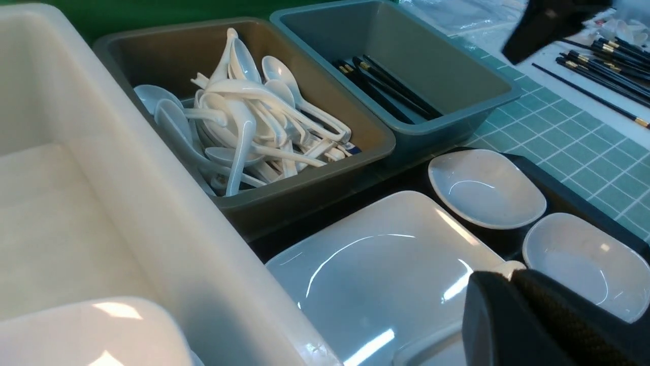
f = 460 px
Could you estimate how far the spot at 442,290 is from the camera? In m, please. Digits only.
0.450

What is the depth value of the spot at 224,340? In m, please. Digits only.
0.310

Now find how far the spot at 382,263 is from the spot at 548,219. In m, please. Digits only.
0.205

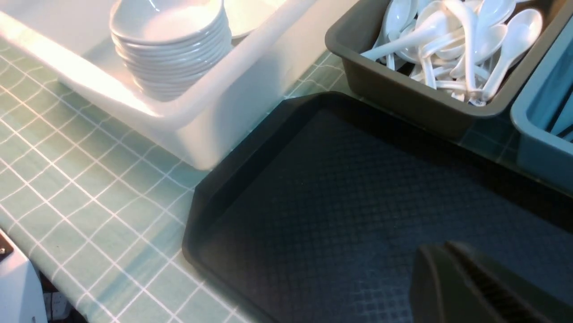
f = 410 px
Could you estimate how far the spot at 254,259 is from the camera? In m, please. Digits only.
0.446

What is the depth value of the spot at 393,128? In m, please. Digits only.
0.538

Now find how far the spot at 502,281 is from the spot at 254,259. In m, please. Digits only.
0.376

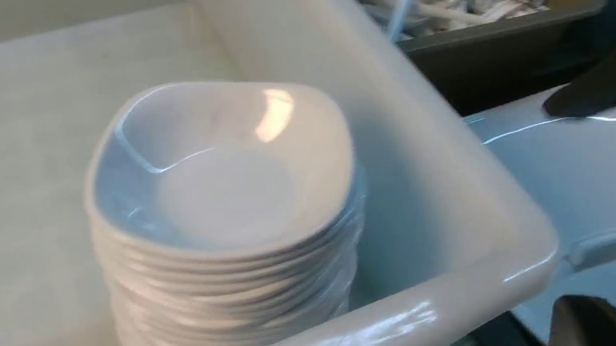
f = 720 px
Could you estimate how far the spot at 28,153 is from the camera? In m, please. Digits only.
0.564

What is the depth value of the spot at 460,247? In m, please. Digits only.
0.372

Now find how far the spot at 520,50 is from the spot at 420,174. In m, please. Digits only.
0.236

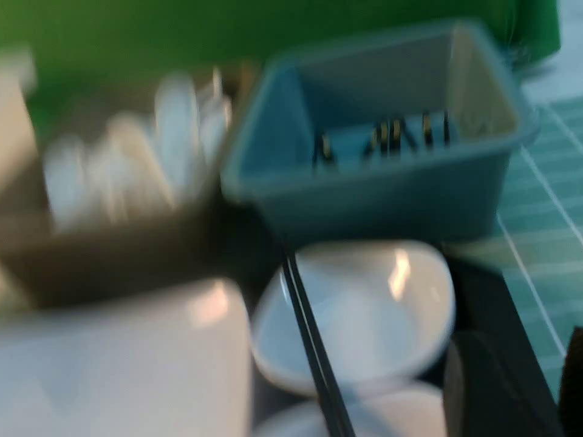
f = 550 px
Could you estimate how far the spot at 223,286 is from the camera? In m, please. Digits only.
0.408

What is the depth value of the spot at 65,178? In m, please. Digits only.
0.500

Now find how far the spot at 254,86 is from the spot at 117,392. In m, please. Digits only.
0.300

